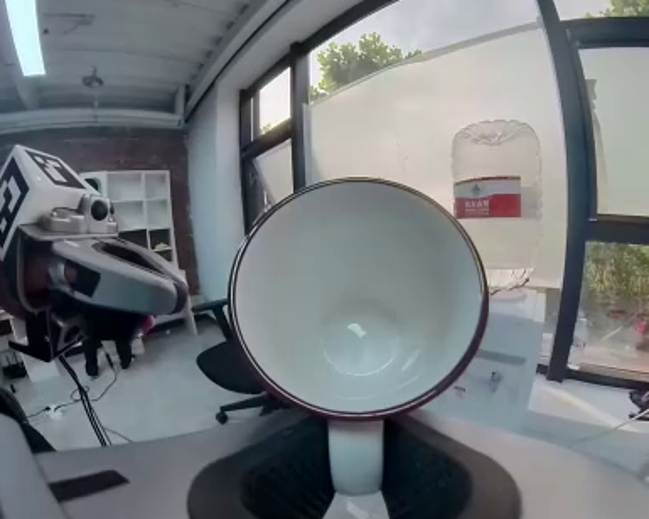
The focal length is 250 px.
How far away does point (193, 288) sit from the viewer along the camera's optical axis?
3.380 meters

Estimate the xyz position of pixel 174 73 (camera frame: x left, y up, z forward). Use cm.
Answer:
(177.0, 212.1, 243.4)

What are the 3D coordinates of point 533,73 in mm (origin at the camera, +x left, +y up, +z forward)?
(-892, 871, 774)

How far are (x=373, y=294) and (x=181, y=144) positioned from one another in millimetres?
4018

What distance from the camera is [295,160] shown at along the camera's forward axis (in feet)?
6.419

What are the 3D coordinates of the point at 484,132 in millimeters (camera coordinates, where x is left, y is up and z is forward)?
(-396, 336, 538)

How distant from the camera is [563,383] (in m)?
0.726

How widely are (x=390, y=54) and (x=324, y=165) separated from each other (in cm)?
88.0

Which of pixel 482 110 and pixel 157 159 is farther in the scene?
pixel 157 159

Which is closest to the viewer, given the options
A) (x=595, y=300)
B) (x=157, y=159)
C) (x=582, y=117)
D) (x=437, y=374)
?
(x=437, y=374)

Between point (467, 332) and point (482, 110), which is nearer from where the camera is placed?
point (467, 332)

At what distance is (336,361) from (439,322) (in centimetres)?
4.2

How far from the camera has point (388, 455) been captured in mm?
79

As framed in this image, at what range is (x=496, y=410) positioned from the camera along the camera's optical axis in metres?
0.540

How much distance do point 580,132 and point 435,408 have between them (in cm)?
117.1

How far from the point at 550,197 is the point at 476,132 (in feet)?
2.055

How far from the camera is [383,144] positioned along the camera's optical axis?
1.463 metres

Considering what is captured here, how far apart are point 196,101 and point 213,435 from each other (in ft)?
12.575

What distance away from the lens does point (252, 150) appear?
253.5cm

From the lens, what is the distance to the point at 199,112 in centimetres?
284.1

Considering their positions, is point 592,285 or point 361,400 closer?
point 361,400

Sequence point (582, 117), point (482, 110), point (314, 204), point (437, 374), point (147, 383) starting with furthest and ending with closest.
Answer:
1. point (147, 383)
2. point (482, 110)
3. point (582, 117)
4. point (314, 204)
5. point (437, 374)

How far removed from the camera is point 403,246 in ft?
0.318
